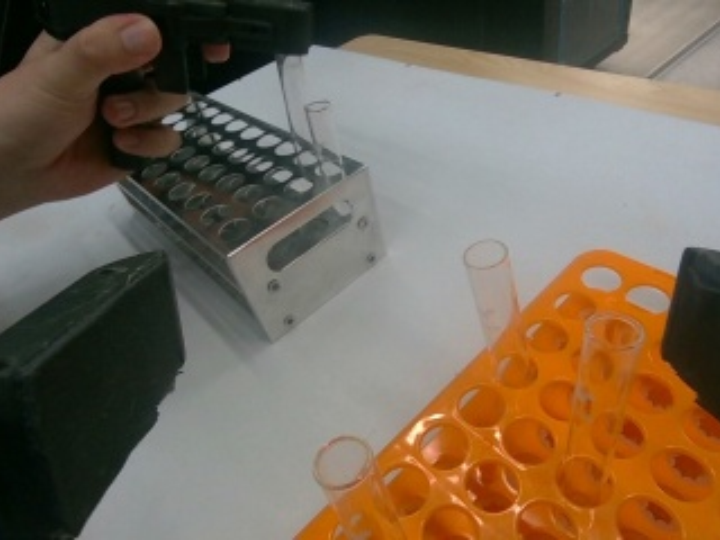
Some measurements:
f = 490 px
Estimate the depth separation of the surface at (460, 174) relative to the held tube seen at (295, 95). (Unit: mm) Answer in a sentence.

My estimate is 103 mm.

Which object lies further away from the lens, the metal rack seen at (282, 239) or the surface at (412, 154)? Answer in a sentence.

The surface at (412, 154), it's more distant.

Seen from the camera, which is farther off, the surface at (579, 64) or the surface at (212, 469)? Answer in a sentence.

The more distant is the surface at (579, 64).

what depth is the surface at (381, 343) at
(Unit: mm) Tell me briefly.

Estimated at 290 mm.

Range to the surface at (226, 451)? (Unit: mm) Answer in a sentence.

It's 260 mm away.

